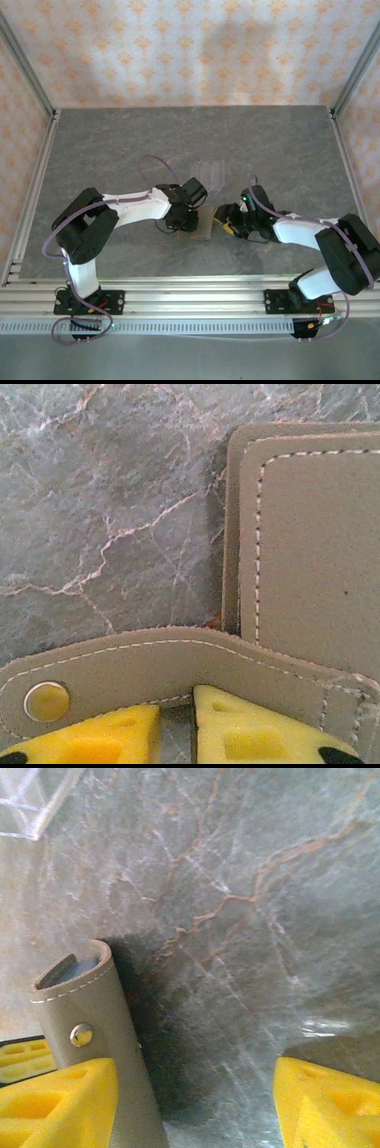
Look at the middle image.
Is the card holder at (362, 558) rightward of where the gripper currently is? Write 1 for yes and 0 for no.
1

